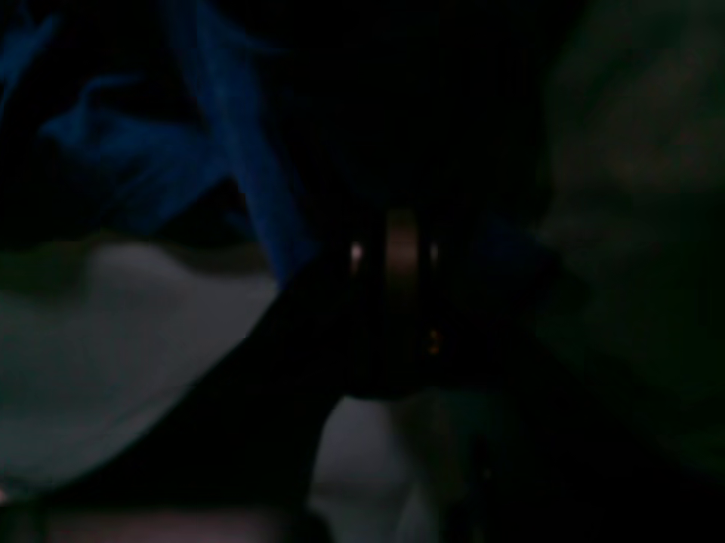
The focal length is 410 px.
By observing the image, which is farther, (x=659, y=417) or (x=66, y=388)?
(x=66, y=388)

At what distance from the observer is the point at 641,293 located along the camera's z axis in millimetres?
146

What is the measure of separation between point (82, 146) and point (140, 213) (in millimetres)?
31

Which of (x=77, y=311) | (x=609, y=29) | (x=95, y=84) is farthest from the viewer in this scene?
(x=77, y=311)

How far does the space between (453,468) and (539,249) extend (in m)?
0.10

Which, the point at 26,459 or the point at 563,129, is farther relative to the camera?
the point at 26,459

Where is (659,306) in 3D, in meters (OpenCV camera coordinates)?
(0.113, 0.013, 0.145)

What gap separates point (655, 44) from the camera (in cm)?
12.7

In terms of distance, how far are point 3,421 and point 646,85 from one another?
0.34 metres

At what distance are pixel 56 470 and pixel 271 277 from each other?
17.5 centimetres

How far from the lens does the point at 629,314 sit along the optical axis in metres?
0.15

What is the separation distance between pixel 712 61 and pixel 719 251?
65 millimetres

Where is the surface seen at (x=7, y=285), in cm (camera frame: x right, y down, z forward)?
(-17.1, 0.7, 21.2)

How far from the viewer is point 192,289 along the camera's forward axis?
0.19 m

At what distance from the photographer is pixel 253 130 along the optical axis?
143 mm

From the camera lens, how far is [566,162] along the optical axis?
0.14 m

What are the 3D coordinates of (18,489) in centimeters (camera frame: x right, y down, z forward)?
(-19.4, 12.4, 24.5)

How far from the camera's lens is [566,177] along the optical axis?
142mm

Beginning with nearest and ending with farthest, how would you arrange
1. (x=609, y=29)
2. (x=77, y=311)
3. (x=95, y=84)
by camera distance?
(x=609, y=29) → (x=95, y=84) → (x=77, y=311)

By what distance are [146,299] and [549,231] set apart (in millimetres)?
176

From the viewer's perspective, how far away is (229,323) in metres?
0.19

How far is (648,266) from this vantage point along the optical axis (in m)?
0.14

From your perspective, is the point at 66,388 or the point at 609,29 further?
the point at 66,388
